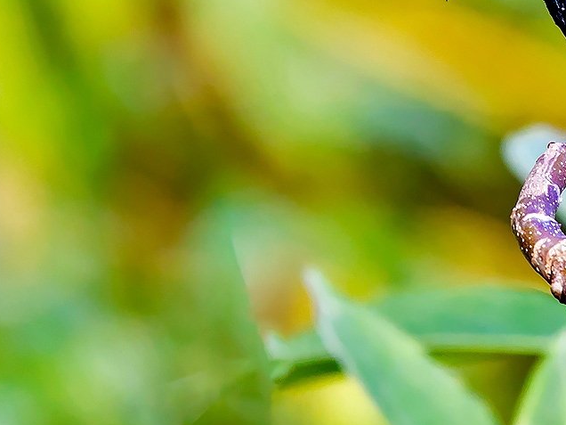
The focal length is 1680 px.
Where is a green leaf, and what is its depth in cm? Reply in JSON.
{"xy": [444, 325], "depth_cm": 66.7}
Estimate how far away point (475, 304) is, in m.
0.68
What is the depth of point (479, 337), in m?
0.66
